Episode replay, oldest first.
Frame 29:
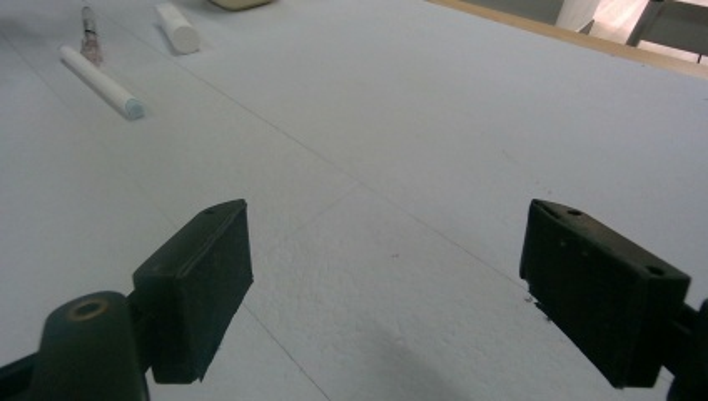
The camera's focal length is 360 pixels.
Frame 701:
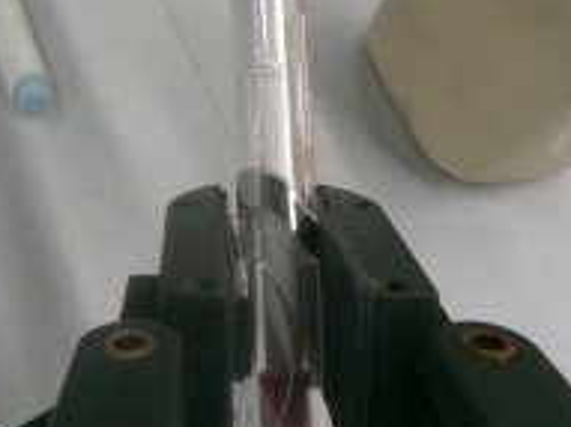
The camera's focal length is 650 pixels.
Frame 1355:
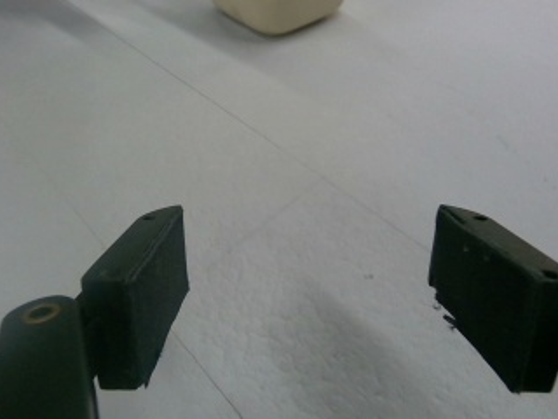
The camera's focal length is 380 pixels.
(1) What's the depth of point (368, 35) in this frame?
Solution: Roughly 0.260 meters.
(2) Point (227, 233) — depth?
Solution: Roughly 0.156 meters.
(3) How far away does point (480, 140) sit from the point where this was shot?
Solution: Roughly 0.193 meters.
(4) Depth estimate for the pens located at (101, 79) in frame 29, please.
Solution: Roughly 0.276 meters.
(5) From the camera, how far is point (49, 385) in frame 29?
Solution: Roughly 0.047 meters.
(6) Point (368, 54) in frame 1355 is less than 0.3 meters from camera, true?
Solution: Yes.
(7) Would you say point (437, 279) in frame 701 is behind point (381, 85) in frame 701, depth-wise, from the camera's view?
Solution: No.
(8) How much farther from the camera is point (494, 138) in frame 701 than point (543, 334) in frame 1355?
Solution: 0.146 meters.
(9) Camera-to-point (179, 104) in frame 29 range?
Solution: Roughly 0.270 meters.
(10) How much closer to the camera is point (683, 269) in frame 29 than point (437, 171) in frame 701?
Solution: 0.072 meters.
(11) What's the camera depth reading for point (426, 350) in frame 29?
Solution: Roughly 0.143 meters.
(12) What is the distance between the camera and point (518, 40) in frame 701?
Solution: Roughly 0.193 meters.
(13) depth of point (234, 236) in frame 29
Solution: Roughly 0.086 meters.
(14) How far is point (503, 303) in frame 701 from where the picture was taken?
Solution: Roughly 0.223 meters.
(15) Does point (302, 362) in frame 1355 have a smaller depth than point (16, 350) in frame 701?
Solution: Yes.
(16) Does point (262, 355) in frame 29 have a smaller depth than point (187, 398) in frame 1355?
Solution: No.
